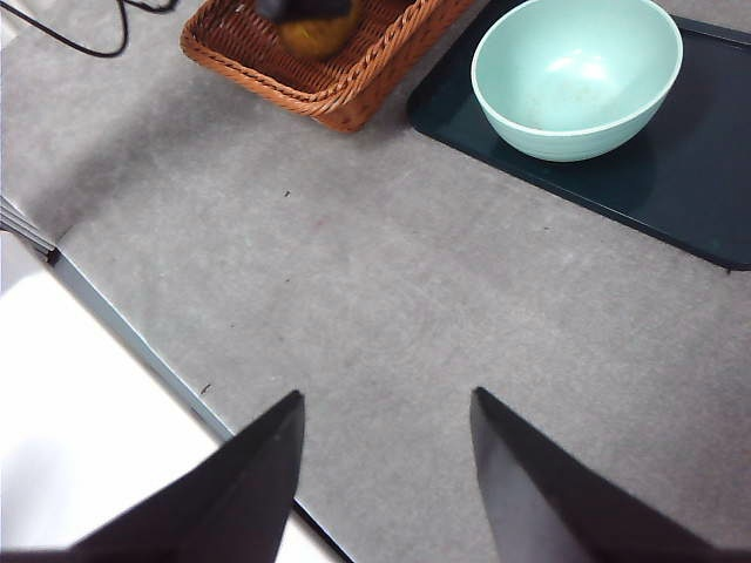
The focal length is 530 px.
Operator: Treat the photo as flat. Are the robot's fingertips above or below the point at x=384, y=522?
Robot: Above.
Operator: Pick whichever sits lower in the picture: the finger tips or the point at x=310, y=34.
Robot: The finger tips.
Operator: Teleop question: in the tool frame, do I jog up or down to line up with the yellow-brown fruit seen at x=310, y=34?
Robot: Up.
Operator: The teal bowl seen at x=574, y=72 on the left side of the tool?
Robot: Nope.
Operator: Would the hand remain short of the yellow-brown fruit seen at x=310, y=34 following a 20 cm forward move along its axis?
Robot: Yep.
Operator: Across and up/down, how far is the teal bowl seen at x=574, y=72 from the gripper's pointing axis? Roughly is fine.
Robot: 13 cm to the right and 7 cm up.
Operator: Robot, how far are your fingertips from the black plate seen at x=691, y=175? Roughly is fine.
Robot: About 29 cm.
